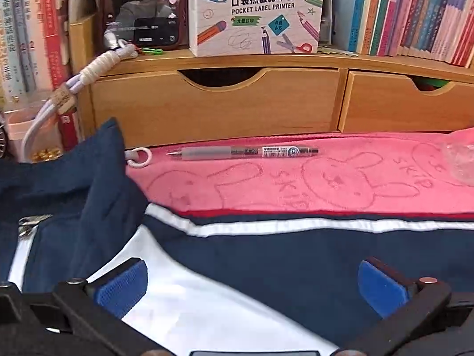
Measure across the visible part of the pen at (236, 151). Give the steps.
Real span: about 13.8 cm
Opposite edges: (168, 154), (318, 149)
Span in the image = sqrt((318 - 168)^2 + (154 - 149)^2) = 150 px
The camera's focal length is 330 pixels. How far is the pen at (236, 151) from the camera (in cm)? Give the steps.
Distance from the camera = focal length * real span / span in the image = 330 * 13.8 / 150 = 30.4 cm
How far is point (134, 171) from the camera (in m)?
0.27
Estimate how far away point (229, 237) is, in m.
0.20
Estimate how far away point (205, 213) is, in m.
0.22
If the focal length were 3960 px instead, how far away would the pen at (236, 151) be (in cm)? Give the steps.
Distance from the camera = focal length * real span / span in the image = 3960 * 13.8 / 150 = 364.3 cm
